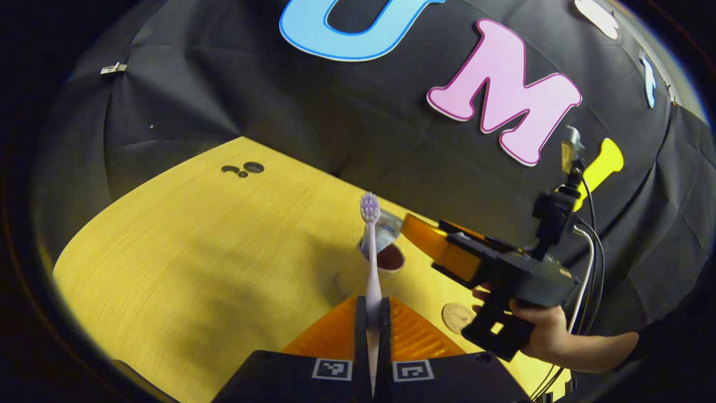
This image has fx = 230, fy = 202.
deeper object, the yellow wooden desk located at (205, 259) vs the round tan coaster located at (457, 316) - the round tan coaster
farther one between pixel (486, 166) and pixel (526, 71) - pixel (486, 166)
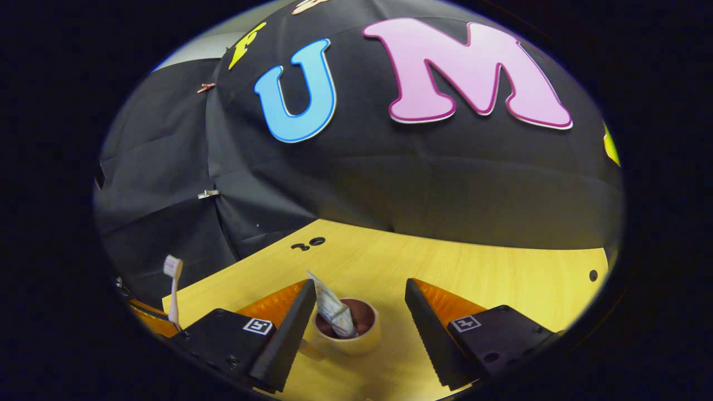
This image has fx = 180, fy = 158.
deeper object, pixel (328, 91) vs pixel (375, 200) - pixel (375, 200)
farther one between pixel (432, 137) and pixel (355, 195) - pixel (355, 195)
